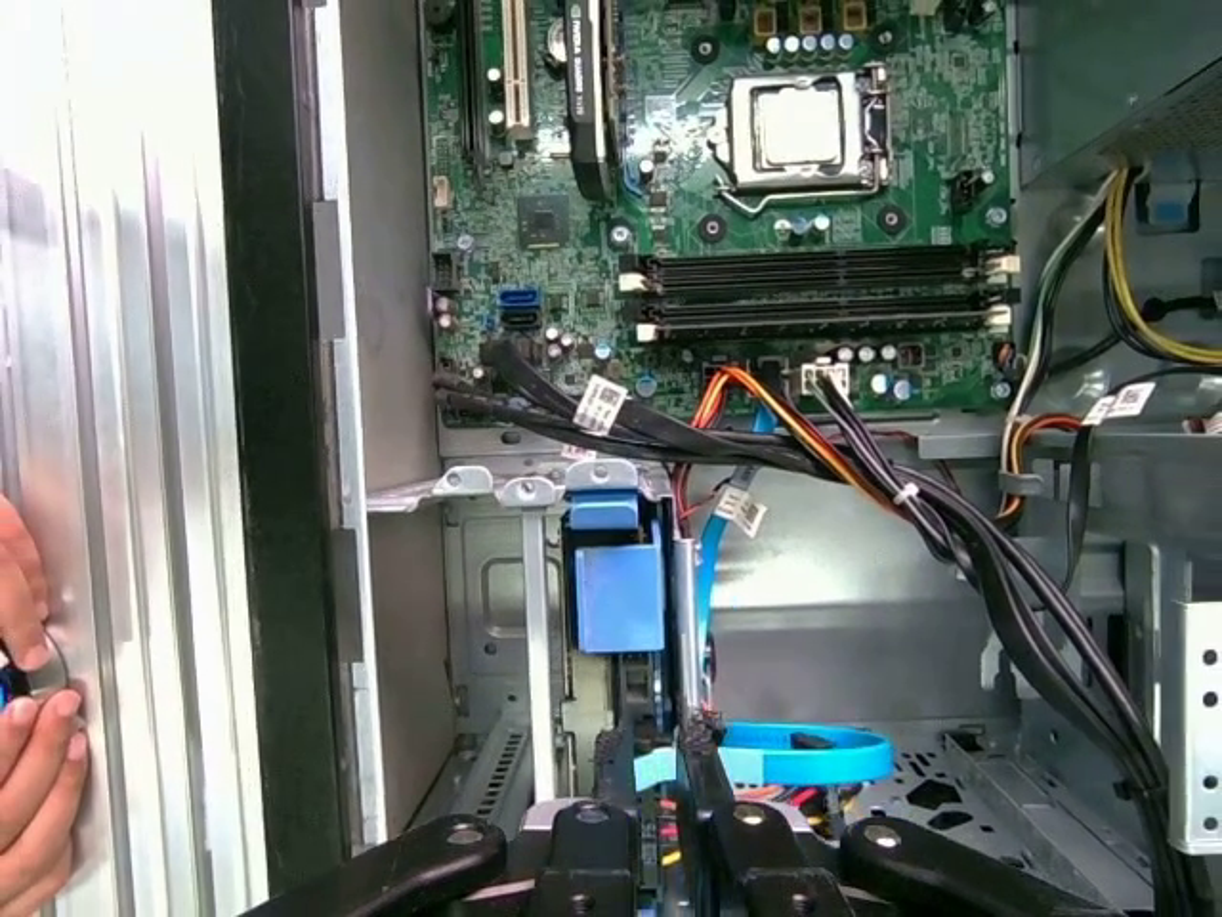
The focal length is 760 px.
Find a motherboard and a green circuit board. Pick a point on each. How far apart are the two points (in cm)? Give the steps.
Motherboard: at (680, 190), depth ≈ 31.8 cm
Green circuit board: at (948, 104), depth ≈ 31.2 cm
Offset across the image ≈ 11.6 cm
Depth offset = 31.8 − 31.2 = 0.6 cm
Total distance = √(offset across the image² + depth offset²) = √(11.6² + 0.6²) = 11.6 cm
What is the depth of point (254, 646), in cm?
17.2
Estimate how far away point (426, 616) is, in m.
0.307
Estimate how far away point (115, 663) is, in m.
0.359
